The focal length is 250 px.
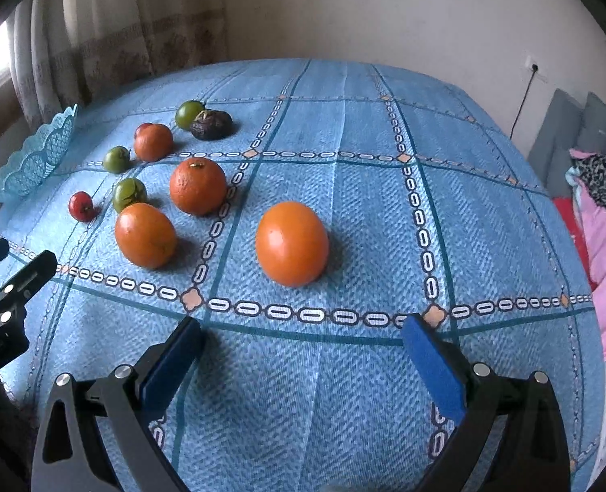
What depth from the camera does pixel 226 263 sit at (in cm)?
13.3

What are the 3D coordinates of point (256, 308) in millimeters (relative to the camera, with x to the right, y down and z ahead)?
(-23, 31, 118)

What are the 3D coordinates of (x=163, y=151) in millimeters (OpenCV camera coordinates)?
(-128, -87, 191)

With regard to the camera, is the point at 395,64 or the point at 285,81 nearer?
the point at 285,81

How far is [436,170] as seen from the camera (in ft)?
0.563

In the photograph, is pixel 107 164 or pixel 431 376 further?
pixel 107 164

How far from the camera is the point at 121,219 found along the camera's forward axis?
0.112 meters

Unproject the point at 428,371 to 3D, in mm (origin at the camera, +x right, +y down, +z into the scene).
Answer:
(47, 47, 76)

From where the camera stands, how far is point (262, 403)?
90 mm

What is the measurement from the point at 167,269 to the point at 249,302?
0.055 metres

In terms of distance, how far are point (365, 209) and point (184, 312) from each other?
0.121m

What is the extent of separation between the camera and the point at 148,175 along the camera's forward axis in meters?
0.182

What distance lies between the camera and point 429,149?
0.191 meters

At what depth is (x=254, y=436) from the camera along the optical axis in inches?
3.21

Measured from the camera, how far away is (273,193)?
0.165 meters

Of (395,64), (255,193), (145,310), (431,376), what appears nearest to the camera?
(431,376)

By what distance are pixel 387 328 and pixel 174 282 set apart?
0.114m

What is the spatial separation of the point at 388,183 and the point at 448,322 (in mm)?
104

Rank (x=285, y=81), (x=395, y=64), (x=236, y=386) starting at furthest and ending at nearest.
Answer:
(x=395, y=64), (x=285, y=81), (x=236, y=386)

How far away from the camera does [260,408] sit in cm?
8.9

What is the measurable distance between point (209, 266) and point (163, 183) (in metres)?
0.100

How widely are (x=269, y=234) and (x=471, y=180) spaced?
17.1 cm

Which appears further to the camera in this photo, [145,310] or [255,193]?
[255,193]
